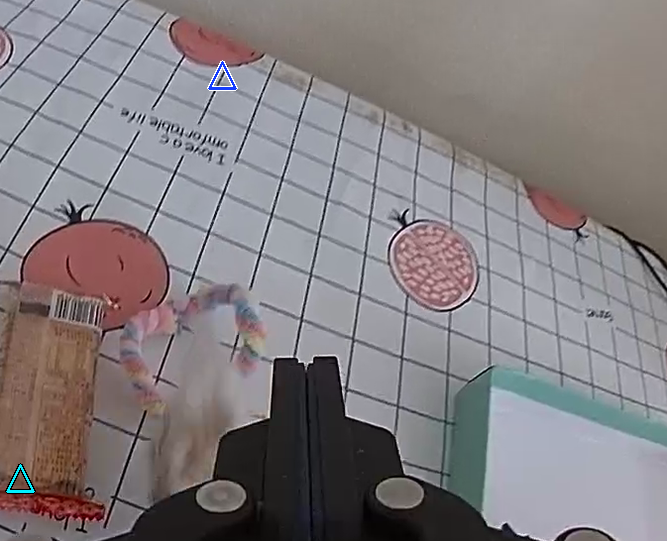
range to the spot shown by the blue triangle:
0.387 metres
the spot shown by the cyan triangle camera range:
0.189 metres
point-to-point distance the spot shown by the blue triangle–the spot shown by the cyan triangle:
0.289 metres
